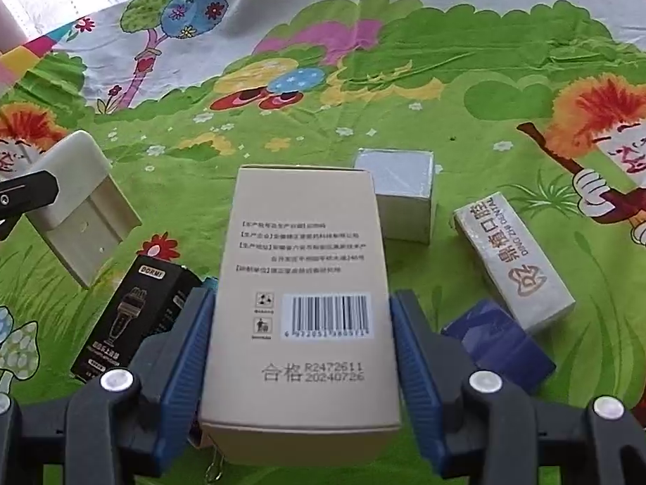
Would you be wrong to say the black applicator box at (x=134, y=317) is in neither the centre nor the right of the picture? no
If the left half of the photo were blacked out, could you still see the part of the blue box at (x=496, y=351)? yes
